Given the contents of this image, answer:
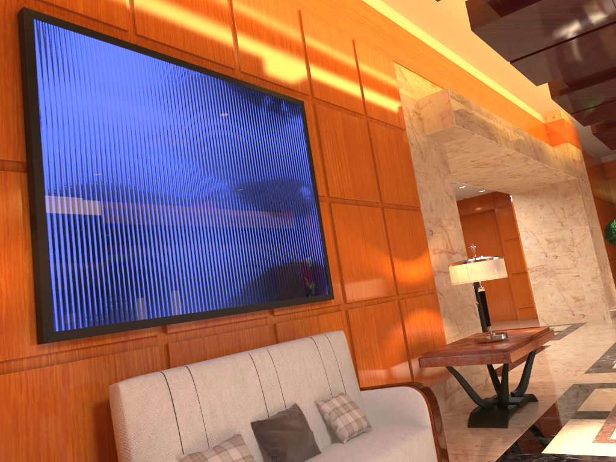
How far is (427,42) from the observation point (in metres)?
6.57

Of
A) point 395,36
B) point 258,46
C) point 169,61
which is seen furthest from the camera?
point 395,36

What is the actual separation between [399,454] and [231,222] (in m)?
1.51

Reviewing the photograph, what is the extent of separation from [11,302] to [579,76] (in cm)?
673

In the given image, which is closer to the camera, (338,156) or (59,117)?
(59,117)

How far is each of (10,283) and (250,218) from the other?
139 cm

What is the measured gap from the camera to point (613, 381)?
498cm

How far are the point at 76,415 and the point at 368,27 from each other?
4.35 metres

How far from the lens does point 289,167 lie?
3.61 metres

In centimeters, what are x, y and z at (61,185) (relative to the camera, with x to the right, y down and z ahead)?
(-106, -10, 229)

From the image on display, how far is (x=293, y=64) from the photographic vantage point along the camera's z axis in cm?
403

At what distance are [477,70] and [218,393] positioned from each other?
22.8 ft

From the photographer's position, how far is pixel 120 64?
2.68 metres

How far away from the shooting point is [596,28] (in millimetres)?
5148

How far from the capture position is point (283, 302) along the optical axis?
3.25 meters

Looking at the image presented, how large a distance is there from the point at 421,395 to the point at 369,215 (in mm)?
1731

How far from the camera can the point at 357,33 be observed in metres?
5.06

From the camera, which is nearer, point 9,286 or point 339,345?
point 9,286

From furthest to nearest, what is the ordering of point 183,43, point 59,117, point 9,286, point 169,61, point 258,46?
1. point 258,46
2. point 183,43
3. point 169,61
4. point 59,117
5. point 9,286

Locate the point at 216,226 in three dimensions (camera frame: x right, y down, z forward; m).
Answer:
(-0.51, 0.09, 2.96)

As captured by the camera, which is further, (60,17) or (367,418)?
(367,418)

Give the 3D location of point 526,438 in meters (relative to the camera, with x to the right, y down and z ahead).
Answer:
(1.50, 1.58, 3.67)

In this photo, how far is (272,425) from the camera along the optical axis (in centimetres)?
252
